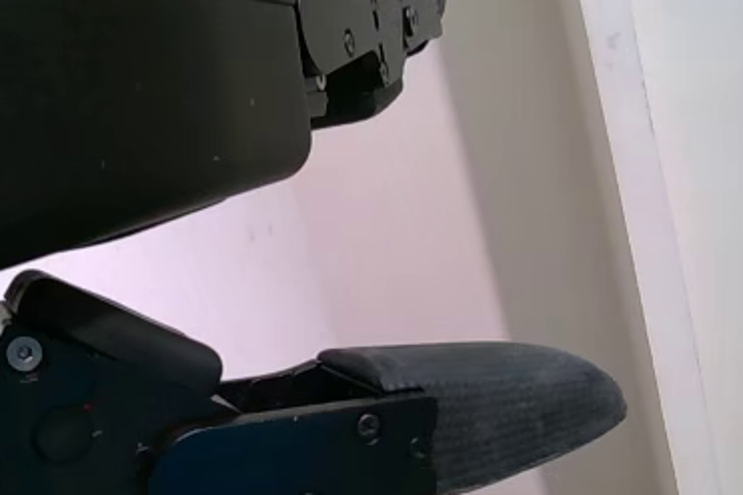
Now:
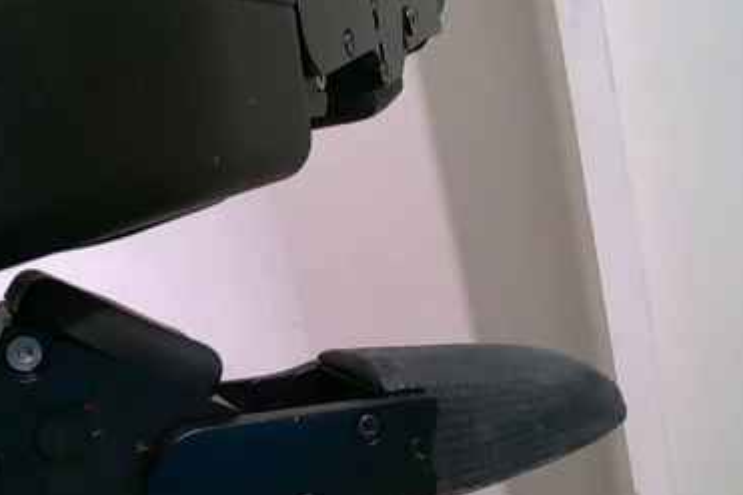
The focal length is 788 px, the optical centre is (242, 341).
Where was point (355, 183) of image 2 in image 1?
[392, 223]
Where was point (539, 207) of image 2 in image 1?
[579, 242]
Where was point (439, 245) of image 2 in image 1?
[478, 282]
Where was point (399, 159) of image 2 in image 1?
[435, 198]
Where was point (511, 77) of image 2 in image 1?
[546, 114]
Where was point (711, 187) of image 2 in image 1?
out of view
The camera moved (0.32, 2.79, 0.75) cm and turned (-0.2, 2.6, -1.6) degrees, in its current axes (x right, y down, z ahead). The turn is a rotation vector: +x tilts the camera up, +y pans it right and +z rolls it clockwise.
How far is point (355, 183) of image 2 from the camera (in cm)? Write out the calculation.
Same point in image 1: (392, 223)
Lens distortion: small
Corrected for the turn = (392, 223) rotated by (0.2, -2.6, 1.6) degrees = (359, 225)
Disparity in y = 225 - 183 = 42 px
Pixels from centre = 225 - 341 = -116 px
Depth = (focal length · move down - pixels from centre · move ahead) / disparity = (788 · 2.79 - (-116) · 0.75) / 42 = (2198.52 - (-87)) / 42 = 2285.52 / 42 = 54.4 cm
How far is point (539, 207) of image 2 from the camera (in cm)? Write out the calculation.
Same point in image 1: (579, 242)
Lens distortion: small
Corrected for the turn = (579, 242) rotated by (0.2, -2.6, 1.6) degrees = (540, 250)
Disparity in y = 250 - 207 = 43 px
Pixels from centre = 250 - 341 = -91 px
Depth = (focal length · move down - pixels from centre · move ahead) / disparity = (788 · 2.79 - (-91) · 0.75) / 43 = (2198.52 - (-68.25)) / 43 = 2266.77 / 43 = 52.7 cm
